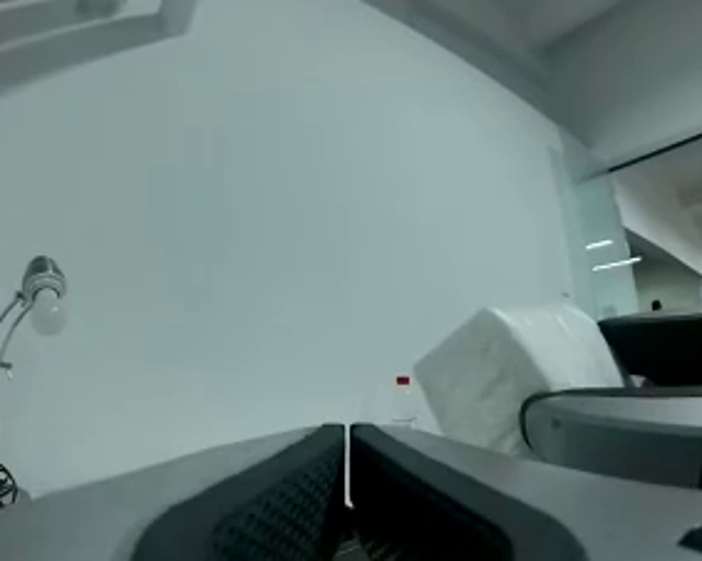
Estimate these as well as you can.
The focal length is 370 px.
Say whether pixel [405, 472] is located less than 50 mm from the camera that shot this.
No
Say whether pixel [646, 100] is located less than 5000 mm from the camera that shot this.
Yes
Say whether pixel [380, 450] is located less than 51 mm from the camera that shot this.
No
Say whether pixel [450, 35] is located less than 5000 mm from the camera that shot this.
Yes
Say whether pixel [231, 53] is located less than 390 mm from the camera that shot this.
No
Say whether pixel [566, 246] is located less than 700 mm from the camera that shot this.
No
How far is pixel [534, 351] from me, looking through this camera? In millimetres, please. Leave out the unit.
128
